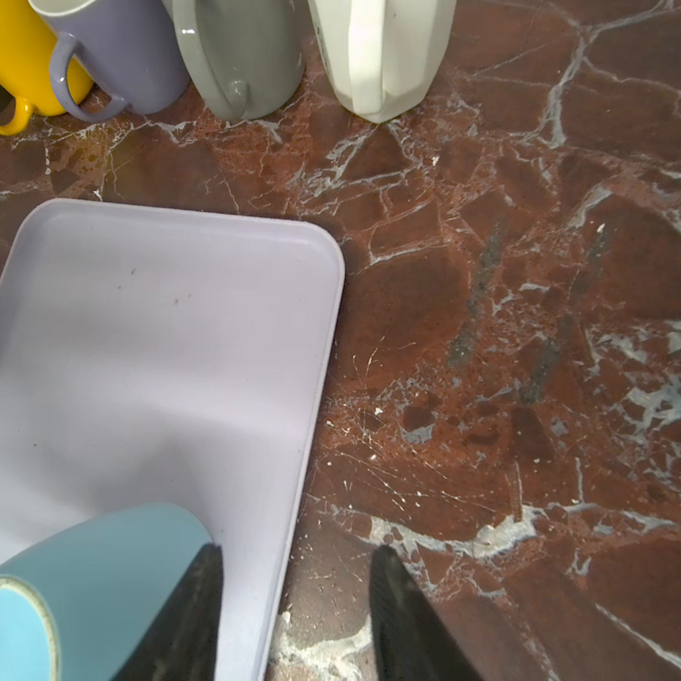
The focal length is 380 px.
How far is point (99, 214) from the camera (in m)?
0.306
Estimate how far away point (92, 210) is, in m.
0.304
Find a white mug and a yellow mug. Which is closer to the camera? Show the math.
White mug: pixel (382, 38), depth ≈ 16.7 cm
Yellow mug: pixel (0, 32), depth ≈ 27.3 cm
Comparison: 16.7 < 27.3
Answer: white mug
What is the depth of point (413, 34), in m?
0.199
